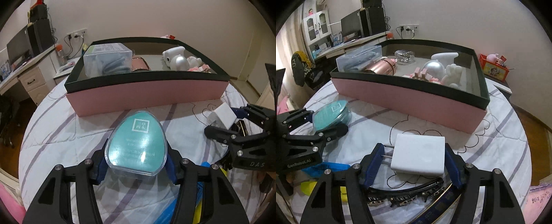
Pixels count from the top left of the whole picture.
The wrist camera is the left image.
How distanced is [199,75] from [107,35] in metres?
1.214

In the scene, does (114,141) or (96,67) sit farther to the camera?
(96,67)

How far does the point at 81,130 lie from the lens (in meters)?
0.129

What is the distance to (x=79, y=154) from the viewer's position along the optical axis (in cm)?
10.7

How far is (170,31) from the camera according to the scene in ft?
3.262

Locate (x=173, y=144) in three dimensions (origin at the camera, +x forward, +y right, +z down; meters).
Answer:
(0.118, 0.046, 0.038)

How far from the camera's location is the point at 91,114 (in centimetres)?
14.6

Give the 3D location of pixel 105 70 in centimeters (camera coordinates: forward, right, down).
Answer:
(11.6, -3.6, -5.1)

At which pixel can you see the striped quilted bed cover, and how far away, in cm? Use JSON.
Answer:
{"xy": [57, 136], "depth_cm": 11.9}

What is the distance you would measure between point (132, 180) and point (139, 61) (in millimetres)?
169

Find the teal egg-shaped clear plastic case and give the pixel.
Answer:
(138,144)

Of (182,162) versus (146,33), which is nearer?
(182,162)

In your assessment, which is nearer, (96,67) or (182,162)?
(182,162)

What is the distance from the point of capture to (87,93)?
0.118 m

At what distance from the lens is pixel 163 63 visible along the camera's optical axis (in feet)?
0.821

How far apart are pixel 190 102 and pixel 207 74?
0.190 feet

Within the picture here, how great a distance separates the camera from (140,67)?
15.4cm

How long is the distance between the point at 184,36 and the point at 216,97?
1440 millimetres

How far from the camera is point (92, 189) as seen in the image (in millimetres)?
52
